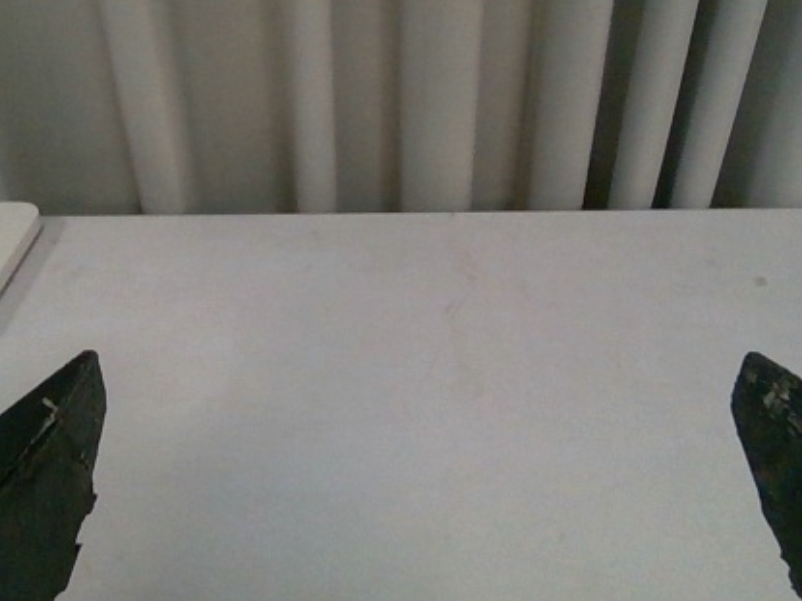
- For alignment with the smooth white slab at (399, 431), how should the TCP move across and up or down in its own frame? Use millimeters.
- Move the gripper 22 millimeters to the right and 241 millimeters down.
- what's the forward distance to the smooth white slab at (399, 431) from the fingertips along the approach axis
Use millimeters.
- Around 215 millimeters to go.
